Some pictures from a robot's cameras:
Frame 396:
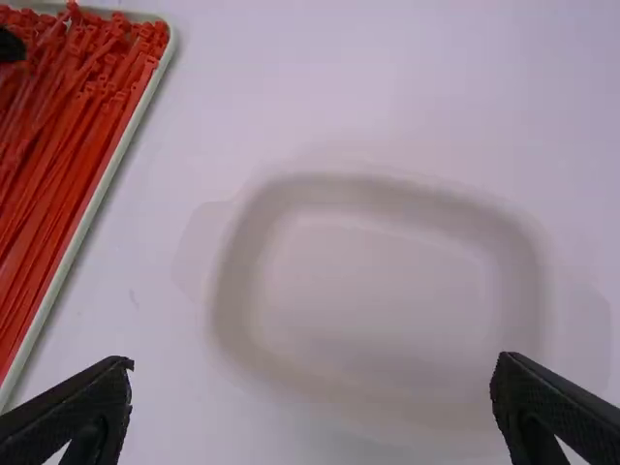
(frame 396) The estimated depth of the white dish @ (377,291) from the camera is 9.7 inches.
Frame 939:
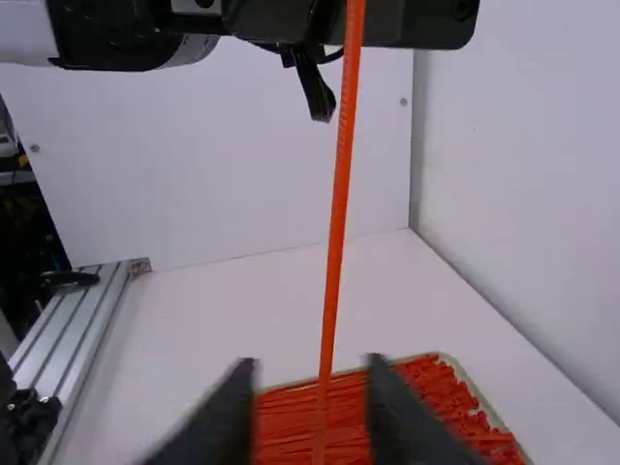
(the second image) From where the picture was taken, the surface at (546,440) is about 17.3 inches away.
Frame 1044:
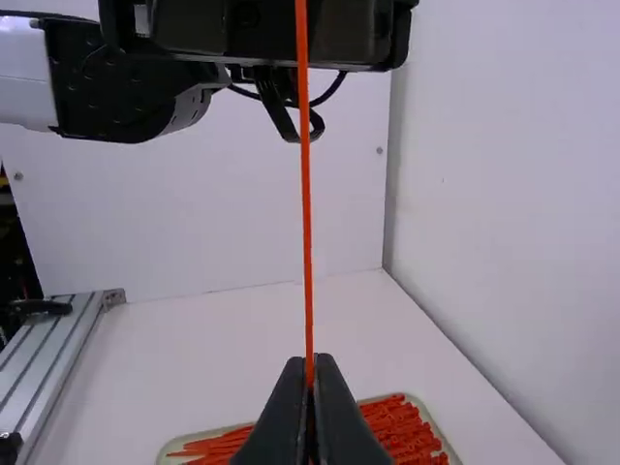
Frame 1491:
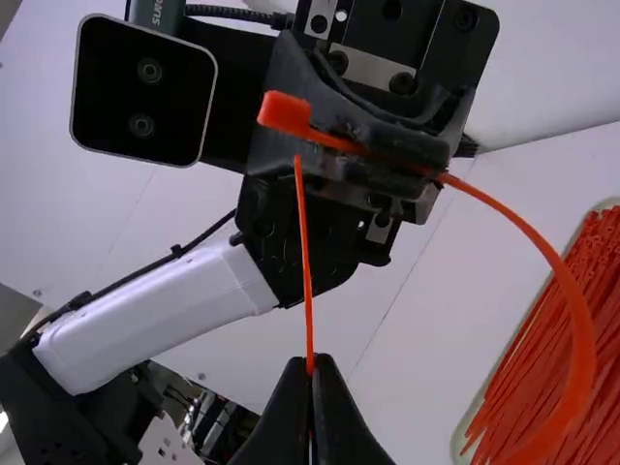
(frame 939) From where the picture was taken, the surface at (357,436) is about 2.7 inches away.
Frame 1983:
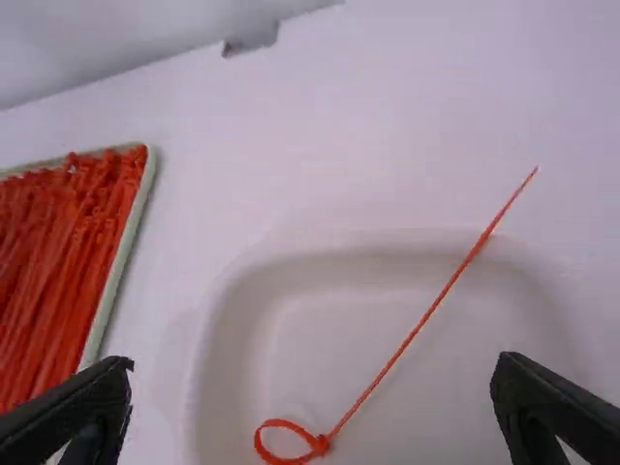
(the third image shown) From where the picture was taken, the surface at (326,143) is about 32.7 inches away.
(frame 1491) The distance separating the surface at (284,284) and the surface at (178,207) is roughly 25.5 inches.
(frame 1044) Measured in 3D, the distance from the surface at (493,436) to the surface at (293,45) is 23.0 inches.
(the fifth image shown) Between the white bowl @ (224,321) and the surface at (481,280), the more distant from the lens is the white bowl @ (224,321).
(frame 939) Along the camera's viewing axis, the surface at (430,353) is 22.0 inches out.
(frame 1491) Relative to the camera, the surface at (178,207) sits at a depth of 32.1 inches.
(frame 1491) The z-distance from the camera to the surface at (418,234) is 34.1 inches.
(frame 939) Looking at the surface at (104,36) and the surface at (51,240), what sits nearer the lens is the surface at (104,36).
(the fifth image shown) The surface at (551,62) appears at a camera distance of 9.8 inches.
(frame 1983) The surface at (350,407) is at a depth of 8.1 inches.
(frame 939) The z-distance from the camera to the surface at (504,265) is 25.3 inches.
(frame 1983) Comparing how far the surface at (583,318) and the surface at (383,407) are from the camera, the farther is the surface at (383,407).
